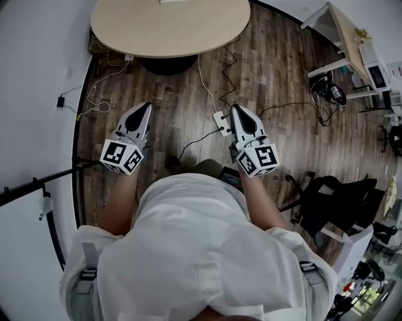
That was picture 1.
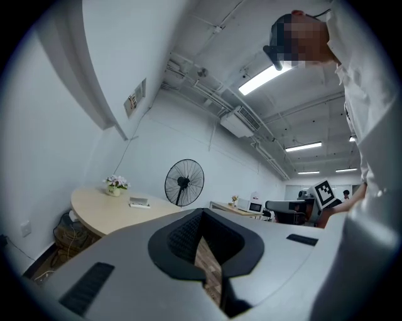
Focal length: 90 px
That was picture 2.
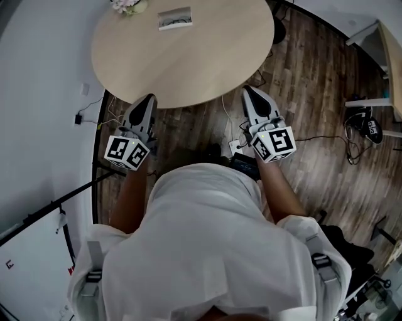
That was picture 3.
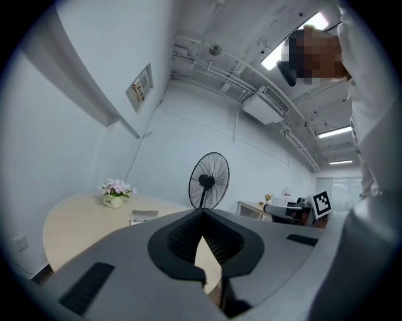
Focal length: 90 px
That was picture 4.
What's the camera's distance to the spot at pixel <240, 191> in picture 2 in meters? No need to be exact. Estimated at 3.1 m.
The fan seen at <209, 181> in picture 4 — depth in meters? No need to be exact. Maybe 1.2 m.
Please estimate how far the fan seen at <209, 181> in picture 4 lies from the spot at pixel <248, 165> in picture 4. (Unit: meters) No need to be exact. My estimate is 1.5 m.
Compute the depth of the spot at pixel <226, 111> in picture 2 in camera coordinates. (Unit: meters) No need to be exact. I'd say 2.5 m.
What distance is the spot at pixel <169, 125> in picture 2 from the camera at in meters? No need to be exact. 2.1 m, roughly.
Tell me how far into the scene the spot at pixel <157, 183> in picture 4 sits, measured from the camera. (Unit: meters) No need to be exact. The depth is 1.6 m.
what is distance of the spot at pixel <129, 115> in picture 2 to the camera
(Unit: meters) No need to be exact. That's 1.2 m.
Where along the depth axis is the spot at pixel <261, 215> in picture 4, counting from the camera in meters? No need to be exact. That's 2.2 m.
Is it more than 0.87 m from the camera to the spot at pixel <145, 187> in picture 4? Yes.
